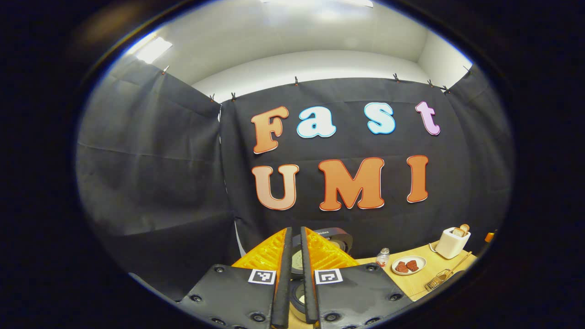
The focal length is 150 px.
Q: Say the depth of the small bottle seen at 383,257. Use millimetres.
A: Approximately 438 mm.
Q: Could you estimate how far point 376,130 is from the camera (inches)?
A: I'd say 28.0 in.
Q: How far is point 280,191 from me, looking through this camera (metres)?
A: About 0.862 m from the camera.
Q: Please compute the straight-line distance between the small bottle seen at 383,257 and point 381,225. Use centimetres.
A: I get 24.6 cm.
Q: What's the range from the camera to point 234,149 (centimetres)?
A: It's about 96.4 cm away.
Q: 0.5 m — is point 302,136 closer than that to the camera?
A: no
